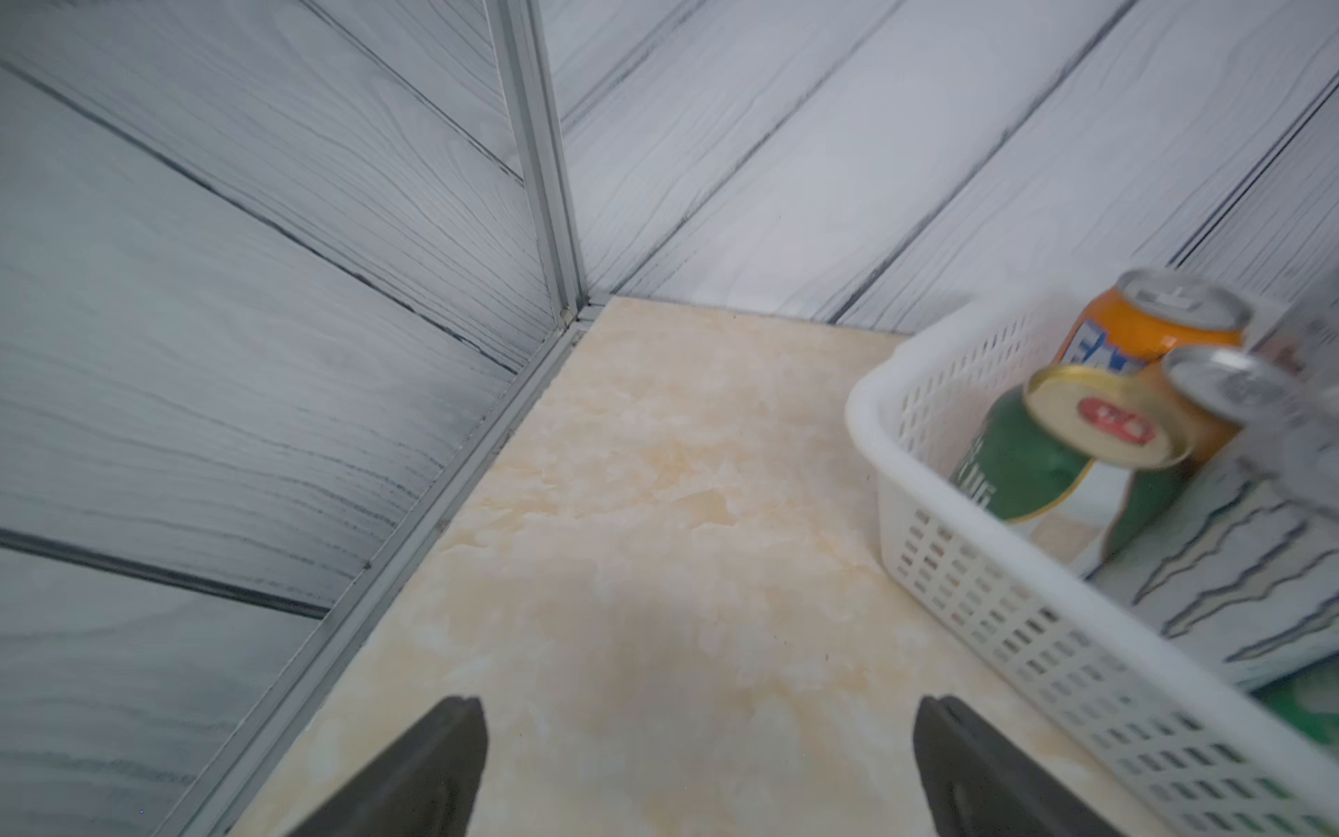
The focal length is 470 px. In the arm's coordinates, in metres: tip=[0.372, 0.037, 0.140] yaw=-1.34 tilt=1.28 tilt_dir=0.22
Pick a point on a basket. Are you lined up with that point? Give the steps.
Basket: pixel (1013, 609)
Spot straight below the gripper: (677, 826)
Offset right in the image ≈ 0.133 m
Offset up in the image ≈ 0.055 m
Image right, in the arm's axes = (cos(yaw), sin(yaw)) = (cos(-1.34), sin(-1.34)) = (0.229, -0.973)
Image up, in the arm's axes = (-sin(yaw), cos(yaw)) = (0.973, 0.229)
Move = offset right * image right + offset up * image up = 0.133 * (0.229, -0.973) + 0.055 * (0.973, 0.229) = (0.084, -0.117) m
Goal = tip + move = (0.372, 0.037) + (0.084, -0.117) = (0.456, -0.080) m
Length of the move = sqrt(0.084^2 + (-0.117)^2) = 0.144 m
Lined up (within 0.02 m)? 0.144 >= 0.02, so no
